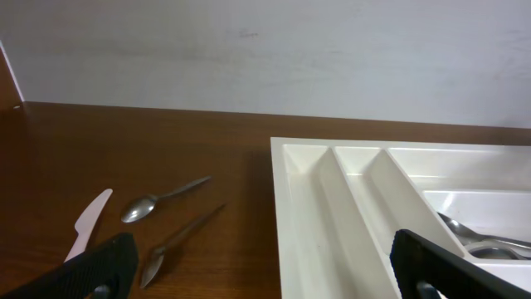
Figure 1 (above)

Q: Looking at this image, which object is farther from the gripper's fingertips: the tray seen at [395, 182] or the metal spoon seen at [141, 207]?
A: the tray
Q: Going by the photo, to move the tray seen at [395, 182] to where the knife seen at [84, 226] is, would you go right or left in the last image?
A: left
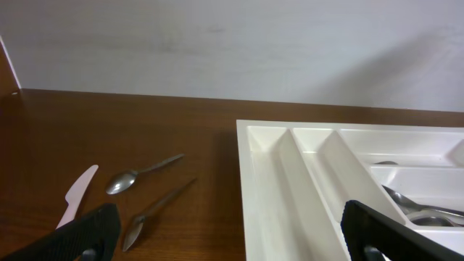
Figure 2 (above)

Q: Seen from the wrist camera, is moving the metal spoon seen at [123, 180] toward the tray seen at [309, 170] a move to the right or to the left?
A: right
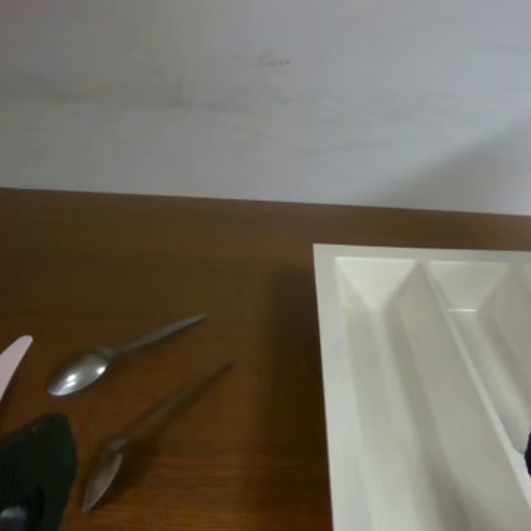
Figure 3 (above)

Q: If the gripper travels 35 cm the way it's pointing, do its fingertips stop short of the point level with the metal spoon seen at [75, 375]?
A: no
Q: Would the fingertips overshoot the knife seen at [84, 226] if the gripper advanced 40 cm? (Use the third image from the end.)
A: yes
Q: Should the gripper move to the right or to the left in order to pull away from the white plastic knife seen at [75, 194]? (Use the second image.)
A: right
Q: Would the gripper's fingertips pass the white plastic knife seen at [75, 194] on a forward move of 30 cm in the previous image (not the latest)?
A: yes
